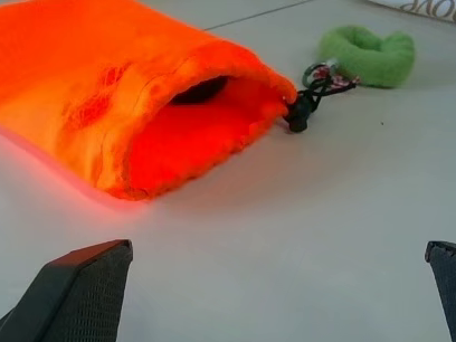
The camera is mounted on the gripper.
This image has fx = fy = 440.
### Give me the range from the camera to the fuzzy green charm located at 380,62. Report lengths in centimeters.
28.2 cm

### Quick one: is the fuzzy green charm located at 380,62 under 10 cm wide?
yes

